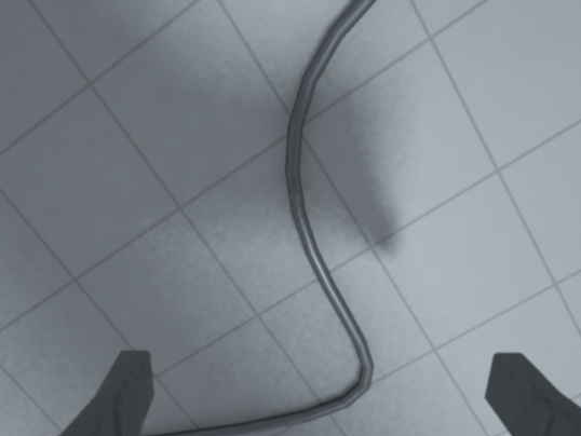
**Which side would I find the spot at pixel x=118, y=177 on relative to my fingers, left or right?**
Left

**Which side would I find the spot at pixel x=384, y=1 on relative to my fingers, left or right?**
Right

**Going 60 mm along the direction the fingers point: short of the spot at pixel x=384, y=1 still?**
Yes

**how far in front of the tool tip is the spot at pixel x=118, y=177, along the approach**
Approximately 0.080 m

